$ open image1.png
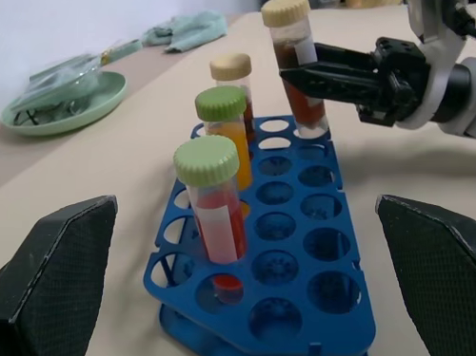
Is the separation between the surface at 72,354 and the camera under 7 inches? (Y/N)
Y
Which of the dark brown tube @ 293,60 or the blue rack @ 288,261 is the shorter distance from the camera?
blue rack
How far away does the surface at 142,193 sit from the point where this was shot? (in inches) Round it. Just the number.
15
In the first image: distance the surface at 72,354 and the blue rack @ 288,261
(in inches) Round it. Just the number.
7
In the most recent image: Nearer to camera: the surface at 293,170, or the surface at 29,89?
surface at 293,170
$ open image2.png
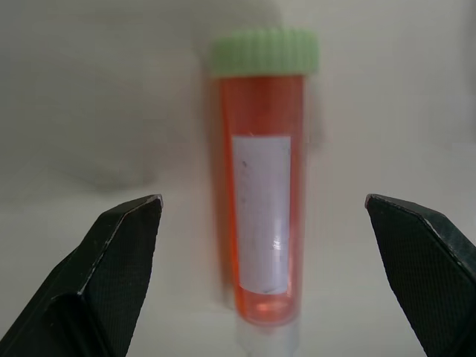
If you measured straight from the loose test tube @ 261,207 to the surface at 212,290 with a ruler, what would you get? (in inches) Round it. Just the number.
2
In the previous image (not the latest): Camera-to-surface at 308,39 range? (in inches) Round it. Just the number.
11
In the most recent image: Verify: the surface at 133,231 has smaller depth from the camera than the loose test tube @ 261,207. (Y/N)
Y
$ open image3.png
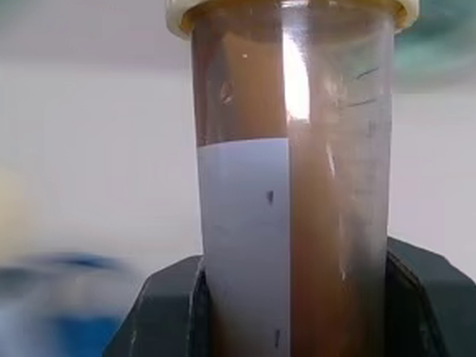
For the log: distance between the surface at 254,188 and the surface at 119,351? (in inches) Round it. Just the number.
1
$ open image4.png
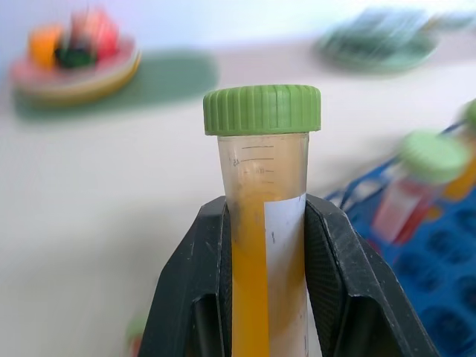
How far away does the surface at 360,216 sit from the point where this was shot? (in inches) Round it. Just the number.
9
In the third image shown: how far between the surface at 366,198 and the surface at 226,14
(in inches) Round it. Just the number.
1
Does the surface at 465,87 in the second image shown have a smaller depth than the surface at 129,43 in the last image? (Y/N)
Y
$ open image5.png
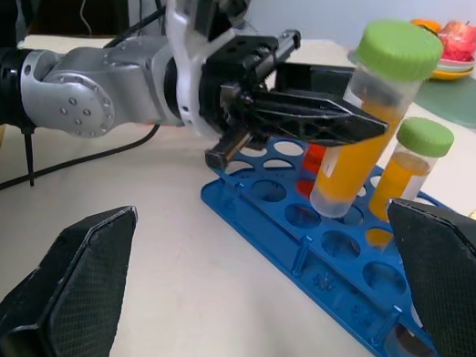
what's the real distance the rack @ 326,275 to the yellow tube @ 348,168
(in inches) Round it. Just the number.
3
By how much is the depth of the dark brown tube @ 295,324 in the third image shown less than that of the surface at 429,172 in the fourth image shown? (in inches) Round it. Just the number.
3
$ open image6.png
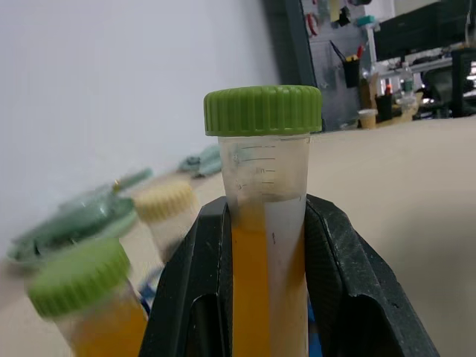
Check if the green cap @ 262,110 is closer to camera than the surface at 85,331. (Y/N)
Y
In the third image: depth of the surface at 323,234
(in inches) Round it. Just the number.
3
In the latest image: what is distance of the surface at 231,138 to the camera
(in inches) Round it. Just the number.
3
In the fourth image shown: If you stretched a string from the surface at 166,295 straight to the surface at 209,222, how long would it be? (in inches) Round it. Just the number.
1
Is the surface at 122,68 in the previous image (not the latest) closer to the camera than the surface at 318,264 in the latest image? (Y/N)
N
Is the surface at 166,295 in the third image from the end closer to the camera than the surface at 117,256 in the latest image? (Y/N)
Y
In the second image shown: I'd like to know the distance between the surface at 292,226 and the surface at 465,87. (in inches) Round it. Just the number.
4
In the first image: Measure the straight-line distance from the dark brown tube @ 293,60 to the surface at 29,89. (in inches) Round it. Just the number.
18
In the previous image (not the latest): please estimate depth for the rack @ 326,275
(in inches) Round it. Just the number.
10
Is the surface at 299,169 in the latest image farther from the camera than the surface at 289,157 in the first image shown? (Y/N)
N
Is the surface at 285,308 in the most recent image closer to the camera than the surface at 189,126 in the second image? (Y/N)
Y
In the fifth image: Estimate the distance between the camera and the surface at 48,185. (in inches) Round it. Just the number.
12
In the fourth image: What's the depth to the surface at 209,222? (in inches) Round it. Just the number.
3
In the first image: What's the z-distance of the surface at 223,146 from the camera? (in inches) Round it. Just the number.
8
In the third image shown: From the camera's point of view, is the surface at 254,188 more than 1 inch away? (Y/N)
Y
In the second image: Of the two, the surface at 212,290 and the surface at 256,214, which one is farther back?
surface at 212,290
